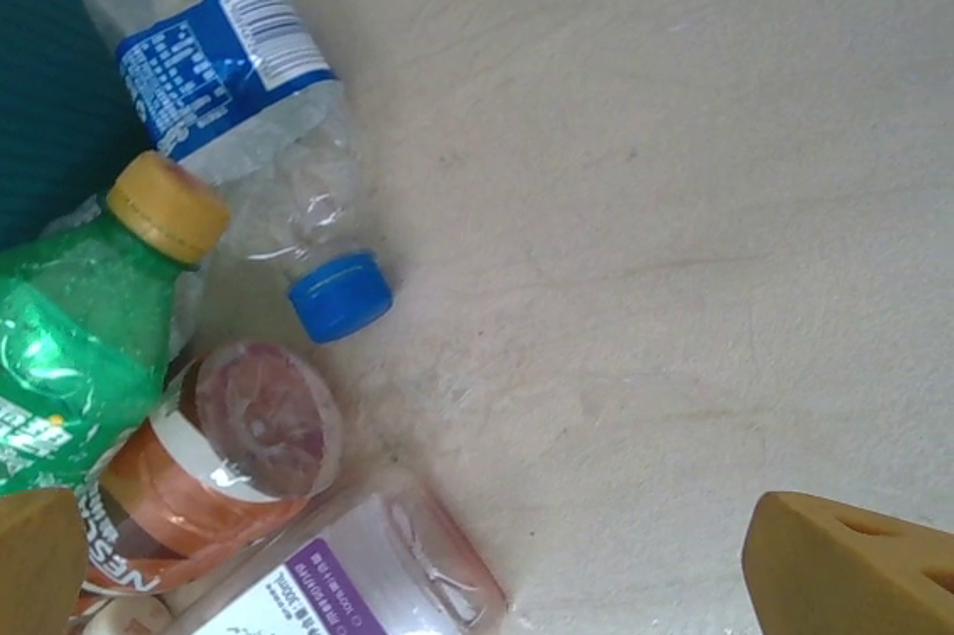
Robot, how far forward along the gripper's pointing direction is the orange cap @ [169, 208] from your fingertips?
0.090 metres
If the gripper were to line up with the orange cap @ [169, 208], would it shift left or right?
left
